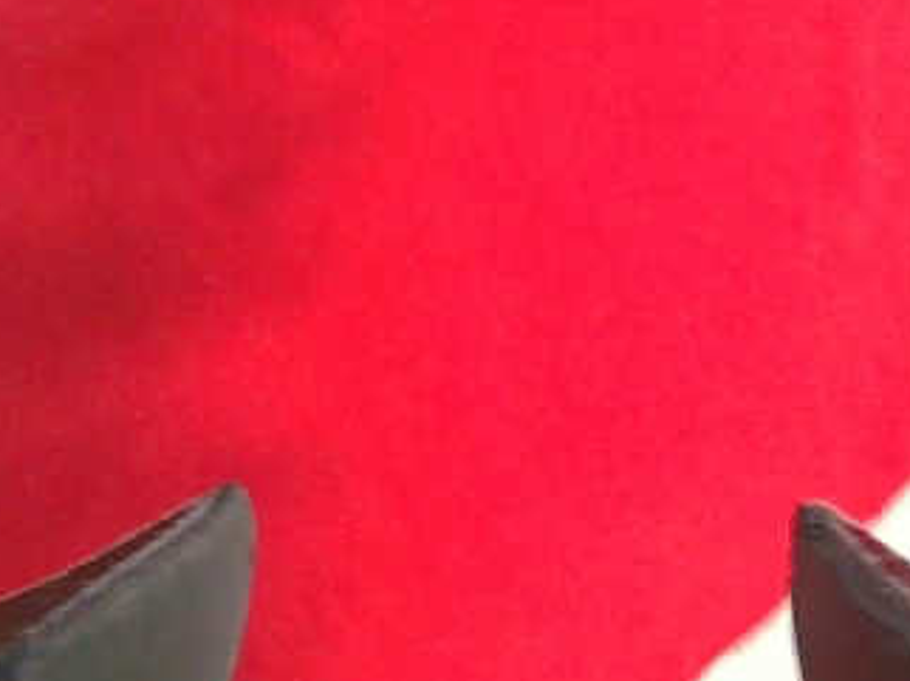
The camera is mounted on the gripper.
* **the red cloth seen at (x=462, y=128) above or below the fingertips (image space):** above
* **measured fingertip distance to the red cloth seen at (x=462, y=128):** 0.189 m
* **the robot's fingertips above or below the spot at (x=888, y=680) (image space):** above
